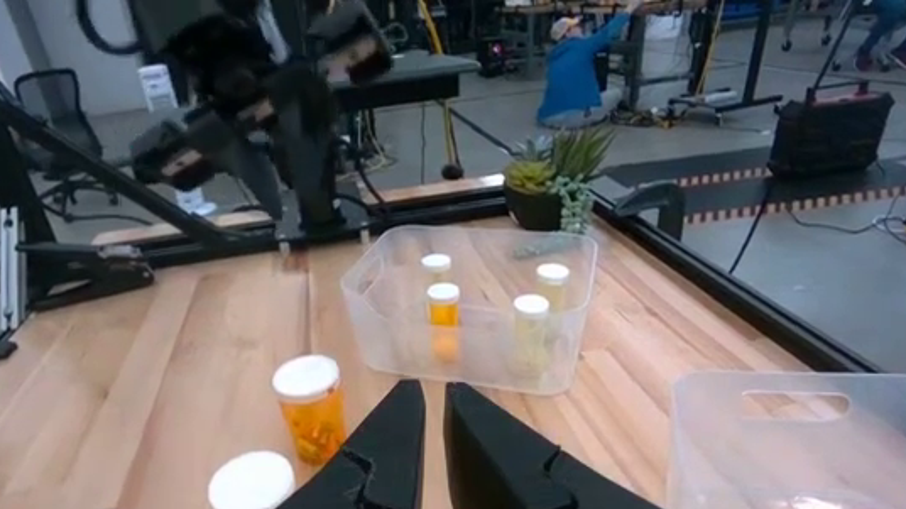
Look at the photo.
In a re-render with exponential distance fog, which would show weaker contrast, the white cap at (252, 481) or the bottle at (531, 305)? the bottle
Which one, the white cap at (252, 481) or the bottle at (531, 305), is not the leftmost of the two? the bottle
Switching sharp focus from the bottle at (531, 305) to the white cap at (252, 481), should the focus distance move nearer or farther? nearer
Would the white cap at (252, 481) be on the right or left hand side of a person facing the camera head-on? right
